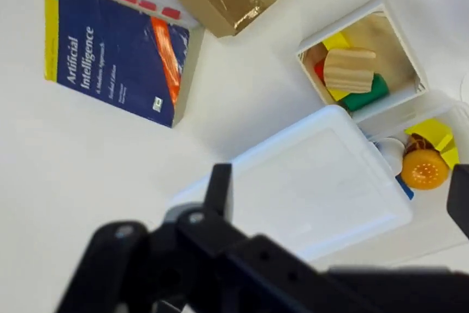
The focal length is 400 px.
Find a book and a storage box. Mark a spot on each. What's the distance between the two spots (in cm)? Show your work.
Book: at (113, 50), depth ≈ 63.0 cm
Storage box: at (439, 222), depth ≈ 66.7 cm
Difference across the image ≈ 59.7 cm
Depth difference = 66.7 - 63.0 = 3.7 cm
Total distance = sqrt(difference across the image^2 + depth difference^2) = sqrt(59.7^2 + 3.7^2) = 59.8 cm
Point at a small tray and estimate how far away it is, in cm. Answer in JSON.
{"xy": [392, 50], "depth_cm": 56.2}
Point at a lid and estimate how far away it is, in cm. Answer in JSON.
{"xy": [310, 181], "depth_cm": 55.4}
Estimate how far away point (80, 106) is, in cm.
75.9
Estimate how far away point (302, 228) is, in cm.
59.5
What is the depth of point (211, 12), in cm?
54.9
